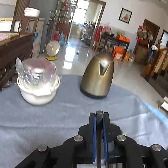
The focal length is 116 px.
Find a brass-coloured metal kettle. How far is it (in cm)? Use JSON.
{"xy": [98, 76], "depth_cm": 51.5}
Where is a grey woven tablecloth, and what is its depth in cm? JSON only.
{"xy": [26, 126], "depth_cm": 30.8}
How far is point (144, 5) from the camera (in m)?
3.709
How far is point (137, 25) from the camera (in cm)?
419.3
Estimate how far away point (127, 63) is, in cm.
405.9
